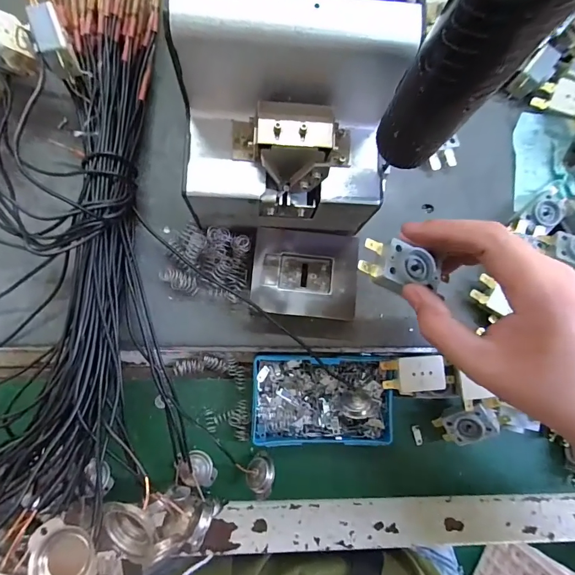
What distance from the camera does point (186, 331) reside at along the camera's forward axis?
11.97 inches

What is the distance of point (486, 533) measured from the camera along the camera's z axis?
33.2cm

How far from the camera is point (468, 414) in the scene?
0.32 meters

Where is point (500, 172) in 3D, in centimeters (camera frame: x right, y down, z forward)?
(18.9, -10.2, 34.1)

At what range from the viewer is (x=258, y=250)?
0.962 feet

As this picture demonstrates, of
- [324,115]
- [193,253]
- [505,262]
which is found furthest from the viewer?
[193,253]

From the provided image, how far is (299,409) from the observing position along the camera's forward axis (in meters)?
0.33

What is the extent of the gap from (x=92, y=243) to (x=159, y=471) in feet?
0.63

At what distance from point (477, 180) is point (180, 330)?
0.938 feet

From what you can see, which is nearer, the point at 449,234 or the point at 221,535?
the point at 449,234

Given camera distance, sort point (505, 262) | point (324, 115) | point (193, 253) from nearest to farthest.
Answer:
point (505, 262) < point (324, 115) < point (193, 253)

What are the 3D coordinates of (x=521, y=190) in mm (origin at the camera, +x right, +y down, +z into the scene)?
(208, -86, 341)

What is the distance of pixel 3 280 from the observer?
29.6cm

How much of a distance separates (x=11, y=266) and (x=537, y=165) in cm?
44.9

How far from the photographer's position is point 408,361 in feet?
1.02

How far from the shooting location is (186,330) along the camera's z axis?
0.30 metres

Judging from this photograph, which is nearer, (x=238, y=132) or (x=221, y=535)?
(x=238, y=132)

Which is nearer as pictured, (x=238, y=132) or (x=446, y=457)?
(x=238, y=132)

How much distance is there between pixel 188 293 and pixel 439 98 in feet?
0.71

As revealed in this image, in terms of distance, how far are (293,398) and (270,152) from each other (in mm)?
201

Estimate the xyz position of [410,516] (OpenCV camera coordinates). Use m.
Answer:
(0.105, 0.197, 0.330)

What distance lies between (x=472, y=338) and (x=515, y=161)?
226 millimetres

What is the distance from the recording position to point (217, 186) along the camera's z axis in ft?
0.80
